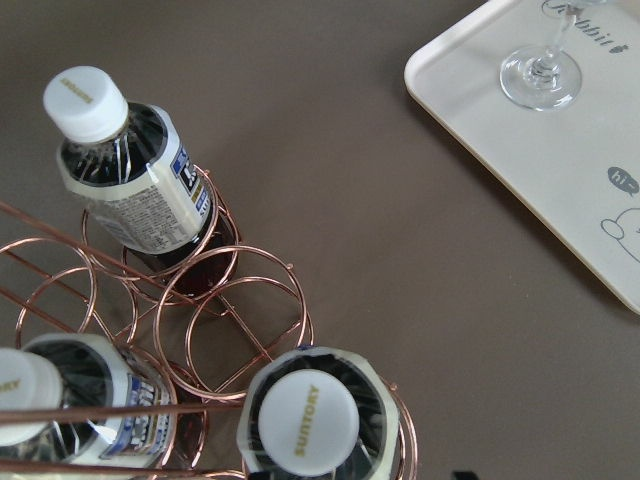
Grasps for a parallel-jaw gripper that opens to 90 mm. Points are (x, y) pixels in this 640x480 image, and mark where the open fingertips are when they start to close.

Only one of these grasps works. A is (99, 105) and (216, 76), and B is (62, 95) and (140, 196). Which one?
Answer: B

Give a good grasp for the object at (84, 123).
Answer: [[60, 203], [170, 85]]

